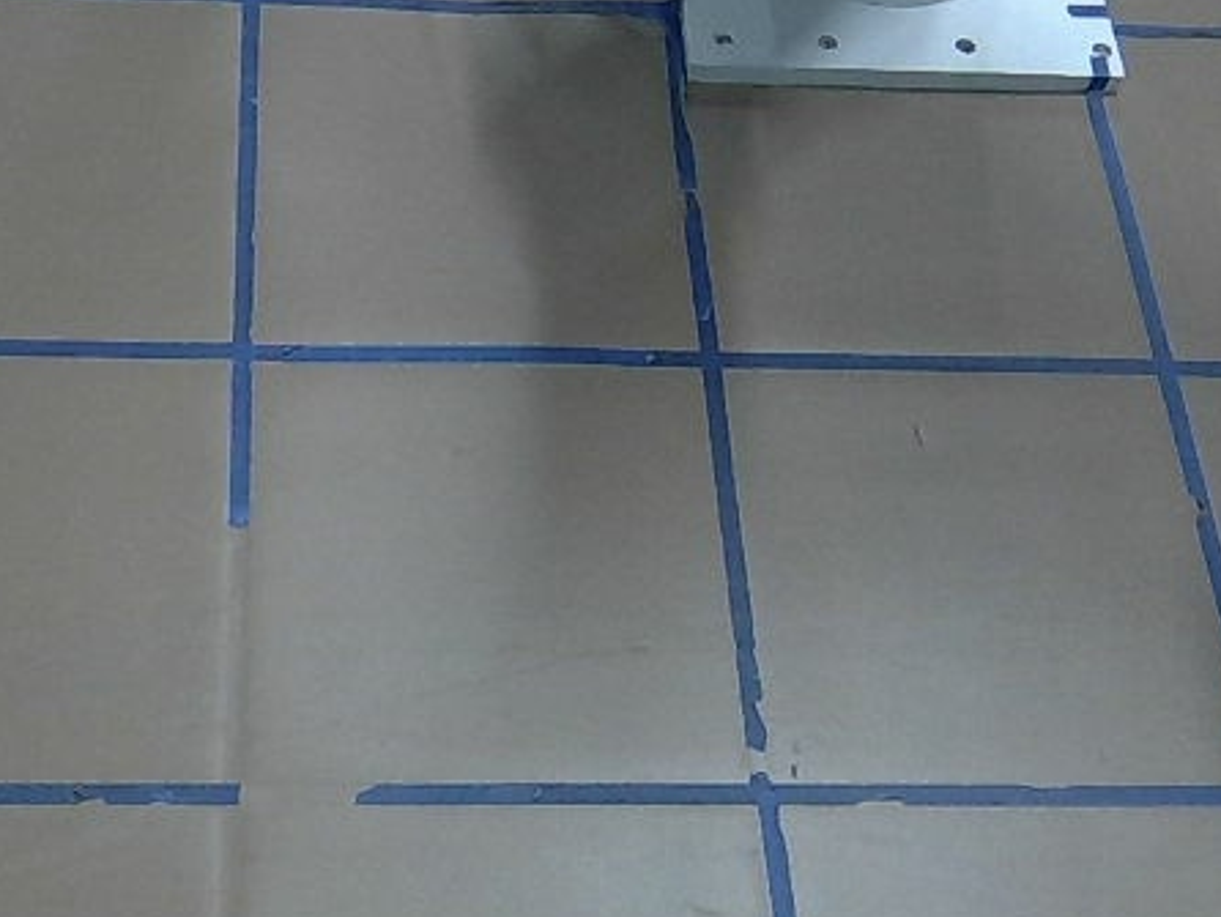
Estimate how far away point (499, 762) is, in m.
0.866
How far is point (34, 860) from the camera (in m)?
0.833
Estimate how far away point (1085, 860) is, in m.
0.859
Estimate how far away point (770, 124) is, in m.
1.061
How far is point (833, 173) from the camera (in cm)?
104.4
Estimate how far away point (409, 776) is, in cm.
86.2
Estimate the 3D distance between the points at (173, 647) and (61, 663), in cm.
5.2
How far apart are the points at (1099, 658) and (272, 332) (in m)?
0.435
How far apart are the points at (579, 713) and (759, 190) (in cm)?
33.3
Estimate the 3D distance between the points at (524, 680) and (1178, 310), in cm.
41.6
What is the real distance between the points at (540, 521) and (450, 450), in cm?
5.7
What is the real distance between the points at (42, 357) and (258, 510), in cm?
14.0
